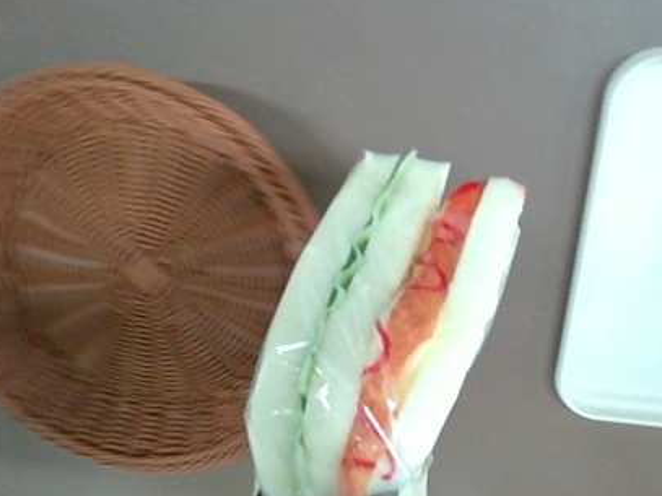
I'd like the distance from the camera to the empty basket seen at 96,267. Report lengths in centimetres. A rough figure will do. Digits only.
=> 50
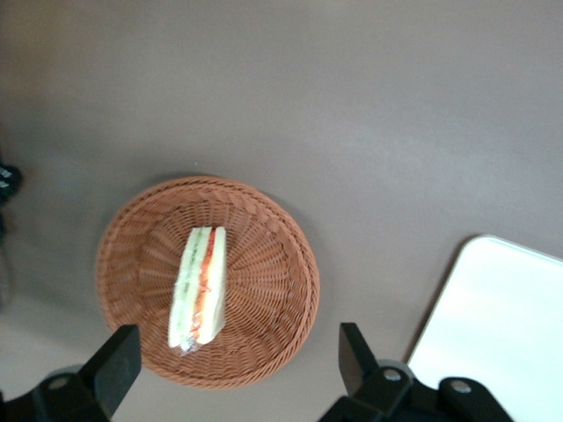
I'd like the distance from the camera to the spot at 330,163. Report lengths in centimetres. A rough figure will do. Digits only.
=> 45
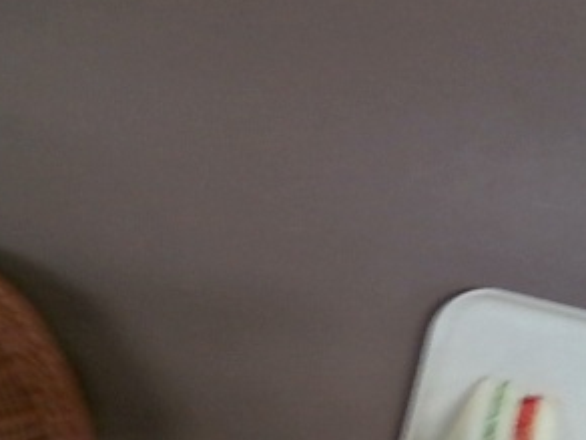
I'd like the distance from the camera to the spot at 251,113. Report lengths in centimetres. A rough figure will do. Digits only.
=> 47
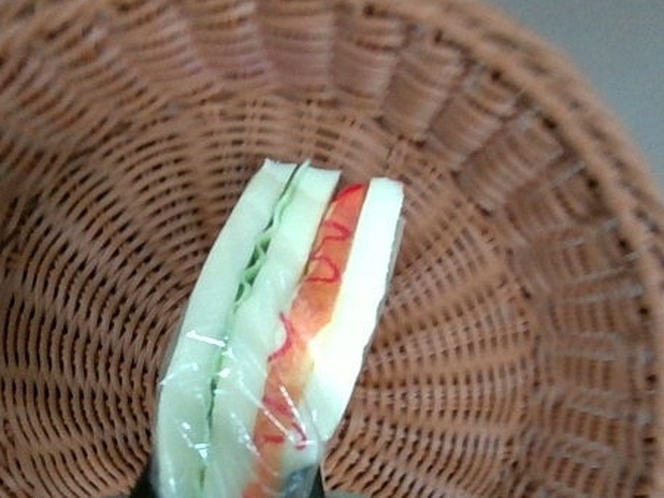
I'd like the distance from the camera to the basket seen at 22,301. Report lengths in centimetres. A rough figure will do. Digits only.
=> 21
